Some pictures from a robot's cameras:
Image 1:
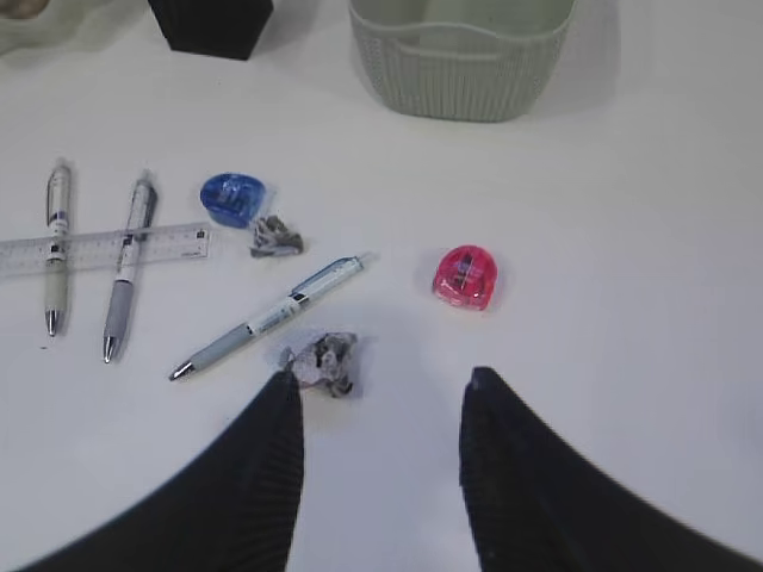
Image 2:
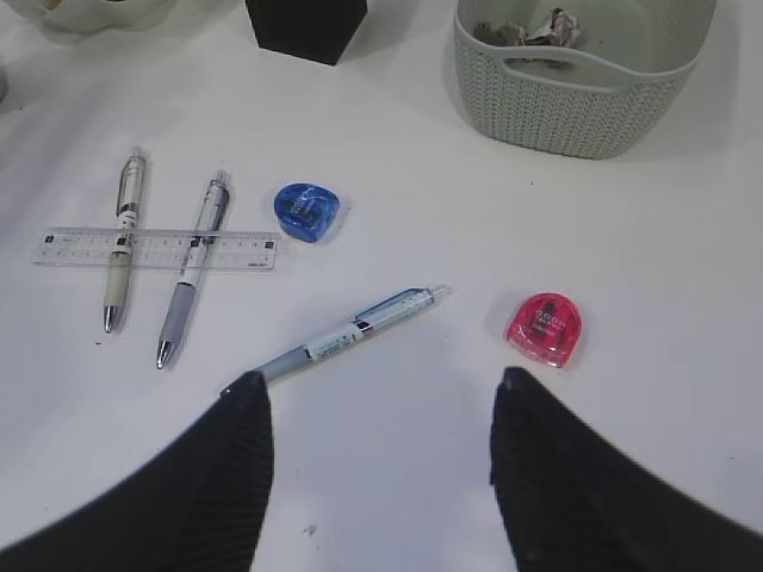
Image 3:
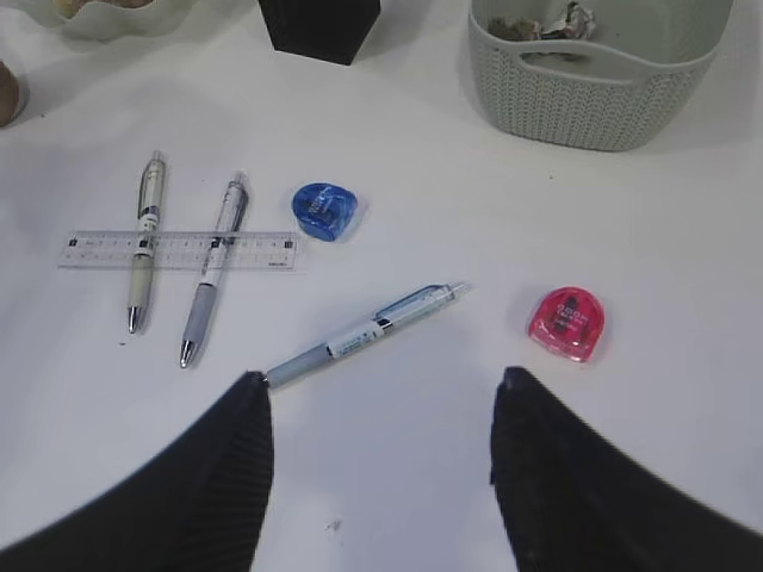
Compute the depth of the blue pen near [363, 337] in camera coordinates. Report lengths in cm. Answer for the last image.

35.0

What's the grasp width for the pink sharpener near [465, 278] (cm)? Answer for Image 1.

3.6

